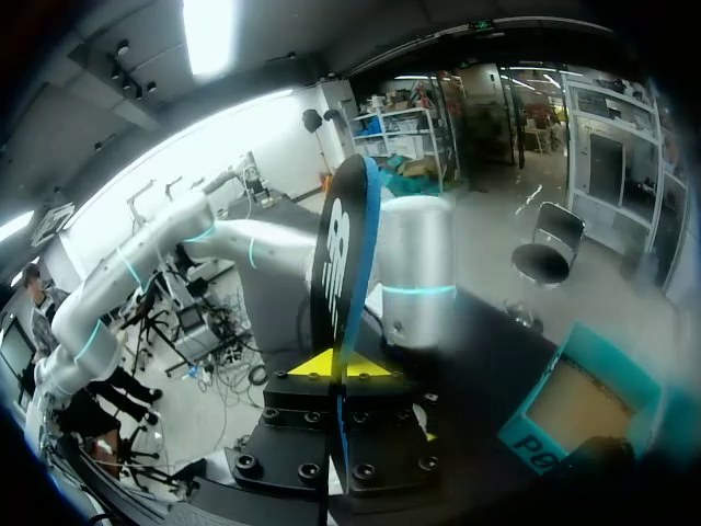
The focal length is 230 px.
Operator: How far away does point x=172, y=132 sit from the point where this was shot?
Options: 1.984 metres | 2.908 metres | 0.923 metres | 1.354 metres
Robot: 2.908 metres
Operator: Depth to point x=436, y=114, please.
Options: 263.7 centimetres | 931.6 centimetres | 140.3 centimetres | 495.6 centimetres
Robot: 263.7 centimetres
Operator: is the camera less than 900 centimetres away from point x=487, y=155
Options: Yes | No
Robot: Yes
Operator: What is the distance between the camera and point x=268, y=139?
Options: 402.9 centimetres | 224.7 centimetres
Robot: 402.9 centimetres
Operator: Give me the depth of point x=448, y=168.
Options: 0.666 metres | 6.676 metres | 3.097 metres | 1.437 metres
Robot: 3.097 metres
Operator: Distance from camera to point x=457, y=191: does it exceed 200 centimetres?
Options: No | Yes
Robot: Yes
